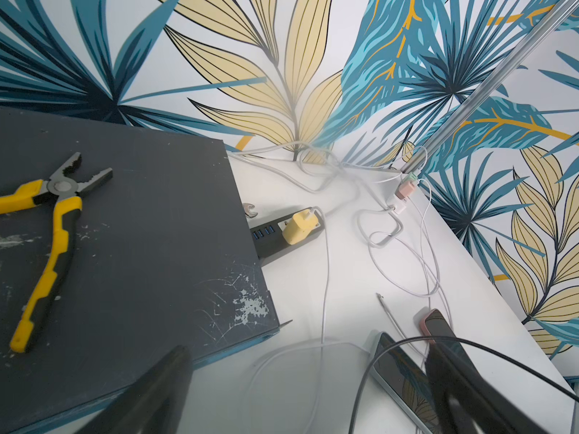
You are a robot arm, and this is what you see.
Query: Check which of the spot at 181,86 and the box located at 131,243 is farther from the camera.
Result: It would be the spot at 181,86.
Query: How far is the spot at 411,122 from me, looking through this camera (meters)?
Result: About 0.705 meters.
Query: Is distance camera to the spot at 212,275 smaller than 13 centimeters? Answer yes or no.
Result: no
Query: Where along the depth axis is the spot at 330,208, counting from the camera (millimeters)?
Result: 533 millimeters, roughly.
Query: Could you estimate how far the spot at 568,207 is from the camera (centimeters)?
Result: 57.3 centimeters, roughly.
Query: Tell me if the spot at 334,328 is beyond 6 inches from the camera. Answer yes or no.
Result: yes
